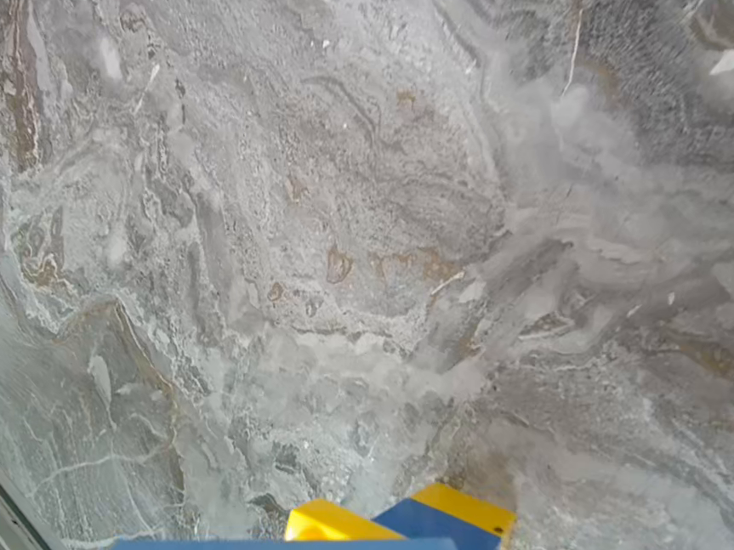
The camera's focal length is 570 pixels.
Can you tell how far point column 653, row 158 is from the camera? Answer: I'd say 8.9 in.
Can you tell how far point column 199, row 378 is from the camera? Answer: I'd say 10.9 in.
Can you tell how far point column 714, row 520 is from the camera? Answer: I'd say 7.9 in.
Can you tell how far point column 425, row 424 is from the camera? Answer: I'd say 9.3 in.
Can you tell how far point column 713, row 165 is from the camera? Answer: I'd say 8.6 in.
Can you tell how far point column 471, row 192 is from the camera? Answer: I'd say 9.7 in.
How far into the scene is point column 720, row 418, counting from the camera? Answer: Somewhere near 8.1 in.
